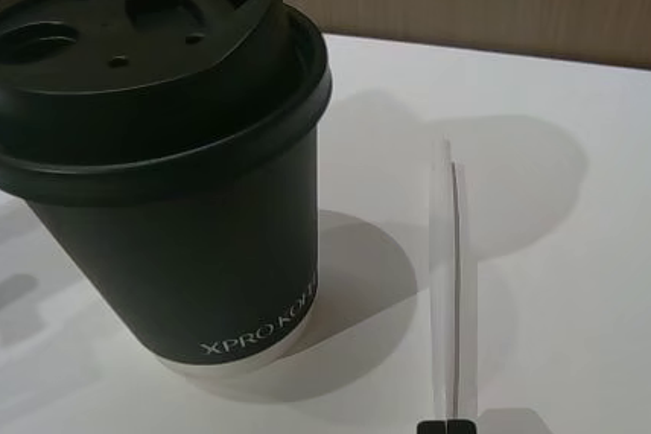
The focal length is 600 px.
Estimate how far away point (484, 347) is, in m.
0.213
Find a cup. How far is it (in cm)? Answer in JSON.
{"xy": [163, 168], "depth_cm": 12.3}
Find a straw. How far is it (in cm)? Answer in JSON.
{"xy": [450, 291], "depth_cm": 23.0}
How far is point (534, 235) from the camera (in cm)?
24.9
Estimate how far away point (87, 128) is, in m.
0.121
